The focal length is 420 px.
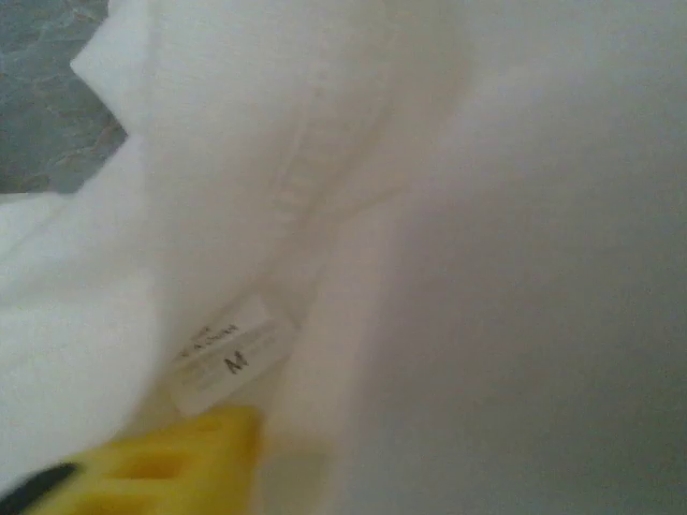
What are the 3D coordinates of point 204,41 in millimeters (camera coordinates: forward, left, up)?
(134, 43, 69)

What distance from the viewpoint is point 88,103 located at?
14.1cm

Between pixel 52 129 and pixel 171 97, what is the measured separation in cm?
4.4

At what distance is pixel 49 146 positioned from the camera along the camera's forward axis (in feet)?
0.449

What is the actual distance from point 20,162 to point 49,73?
3.2 centimetres

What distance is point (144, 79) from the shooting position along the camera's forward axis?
0.424ft

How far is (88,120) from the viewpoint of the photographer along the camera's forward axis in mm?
141

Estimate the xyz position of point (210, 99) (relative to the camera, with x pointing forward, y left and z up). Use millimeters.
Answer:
(132, 40, 50)

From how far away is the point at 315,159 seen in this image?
0.139 metres

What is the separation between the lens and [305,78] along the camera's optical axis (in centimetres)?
14.0

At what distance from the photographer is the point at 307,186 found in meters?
0.139

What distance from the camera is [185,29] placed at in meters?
0.132

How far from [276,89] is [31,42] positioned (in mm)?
83

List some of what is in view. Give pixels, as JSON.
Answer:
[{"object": "size label", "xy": [228, 359]}]
